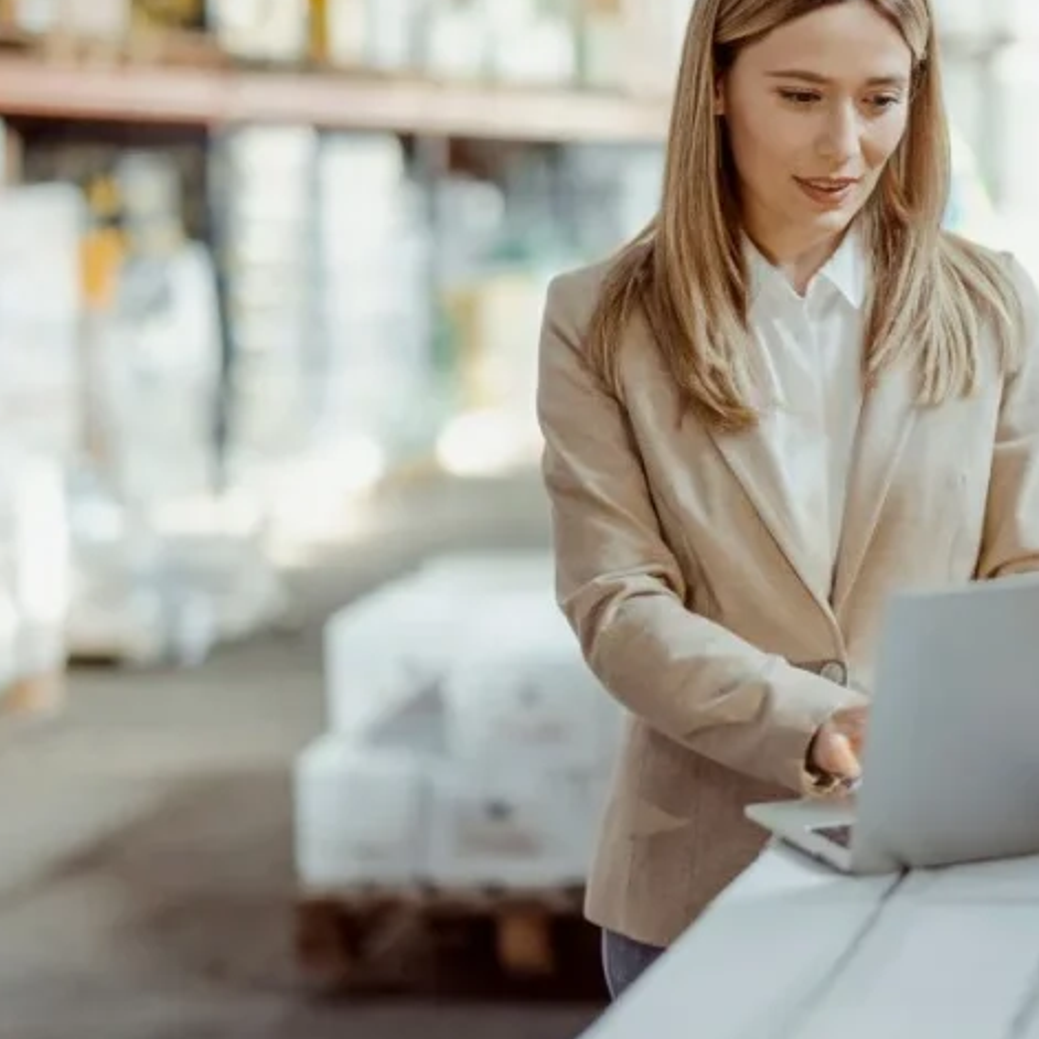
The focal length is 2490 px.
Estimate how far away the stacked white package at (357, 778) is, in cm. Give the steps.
Opposite edges: (395, 703), (395, 891)
True span ≈ 33.8 cm
Span in the image = 891 - 703 = 188 px
Depth = focal length × true span / span in the image = 2490 × 33.8 / 188 = 447.7 cm
